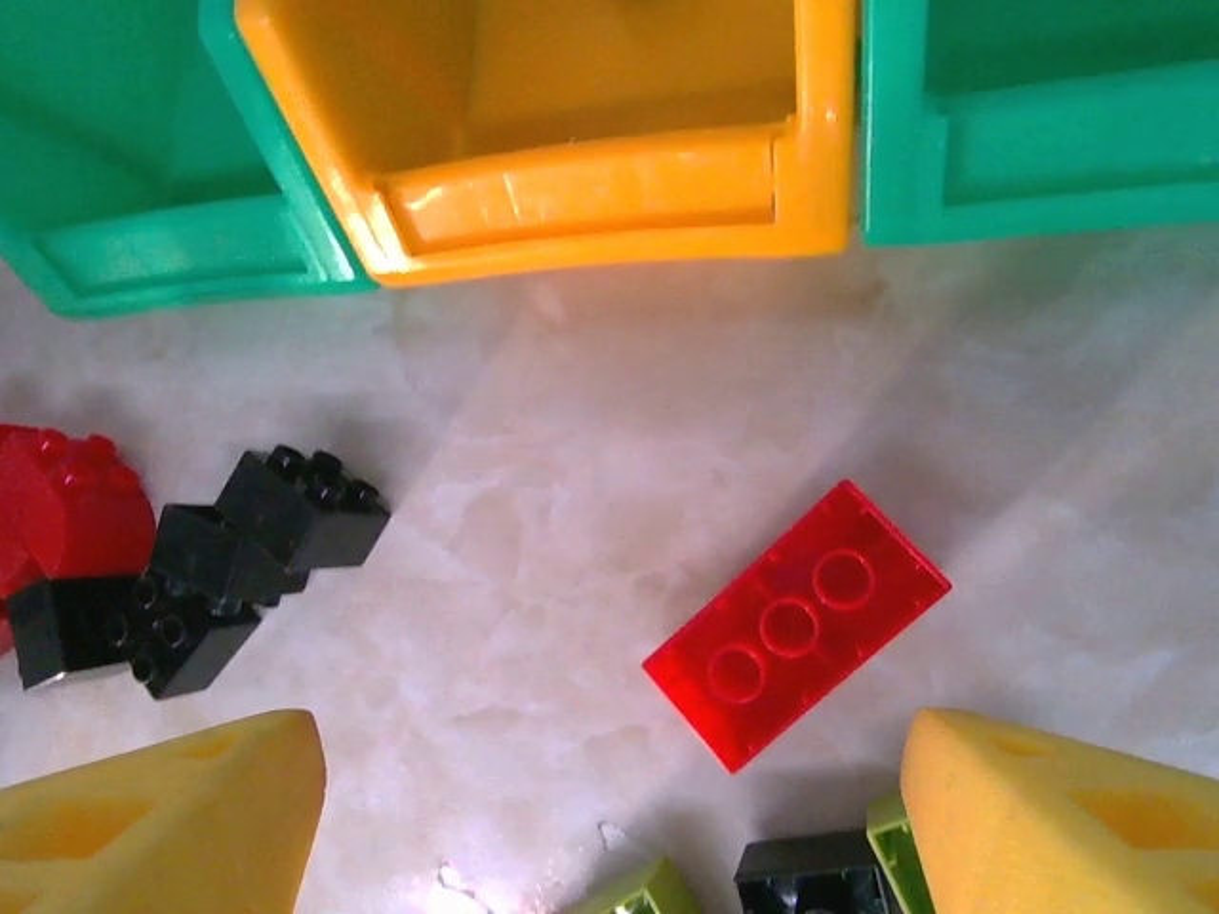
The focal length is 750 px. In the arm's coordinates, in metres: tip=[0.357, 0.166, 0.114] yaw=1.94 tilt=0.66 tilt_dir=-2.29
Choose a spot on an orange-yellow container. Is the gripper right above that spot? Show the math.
Orange-yellow container: at (484, 138)
Going straight down, the gripper lands at: (735, 661)
Offset right in the picture: about -0.071 m
Offset up in the picture: about 0.146 m
Picture right, in the arm's axes = (cos(yaw), sin(yaw)) = (cos(1.94), sin(1.94)) = (-0.361, 0.933)
Picture up, in the arm's axes = (-sin(yaw), cos(yaw)) = (-0.933, -0.361)
Move = offset right * picture right + offset up * picture up = -0.071 * (-0.361, 0.933) + 0.146 * (-0.933, -0.361) = (-0.111, -0.119) m
Goal = tip + move = (0.357, 0.166) + (-0.111, -0.119) = (0.246, 0.047) m
Length of the move = sqrt((-0.111)^2 + (-0.119)^2) = 0.163 m
Lined up (within 0.02 m)? 0.163 >= 0.02, so no
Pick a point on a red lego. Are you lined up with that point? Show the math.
Red lego: at (844, 581)
Going straight down, the gripper lands at: (735, 661)
Offset right in the picture: about 0.024 m
Offset up in the picture: about 0.018 m
Picture right, in the arm's axes = (cos(yaw), sin(yaw)) = (cos(1.94), sin(1.94)) = (-0.361, 0.933)
Picture up, in the arm's axes = (-sin(yaw), cos(yaw)) = (-0.933, -0.361)
Move = offset right * picture right + offset up * picture up = 0.024 * (-0.361, 0.933) + 0.018 * (-0.933, -0.361) = (-0.025, 0.016) m
Goal = tip + move = (0.357, 0.166) + (-0.025, 0.016) = (0.332, 0.182) m
Length of the move = sqrt((-0.025)^2 + 0.016^2) = 0.030 m
Lined up (within 0.02 m)? 0.030 >= 0.02, so no
